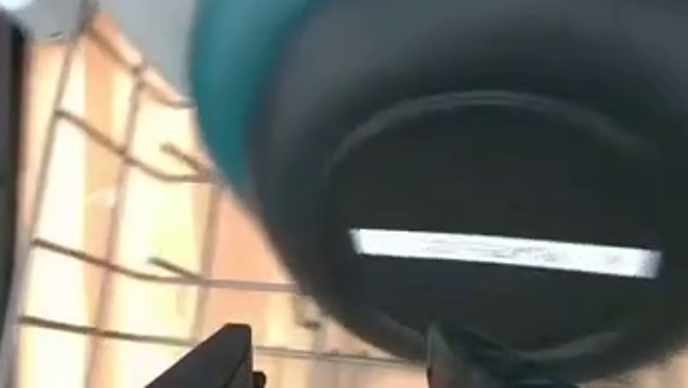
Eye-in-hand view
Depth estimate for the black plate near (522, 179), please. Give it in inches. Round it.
8
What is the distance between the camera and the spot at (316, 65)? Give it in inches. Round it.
8
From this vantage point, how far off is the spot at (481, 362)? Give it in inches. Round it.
4
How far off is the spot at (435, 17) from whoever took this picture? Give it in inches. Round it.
8
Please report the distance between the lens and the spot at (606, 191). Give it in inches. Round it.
8
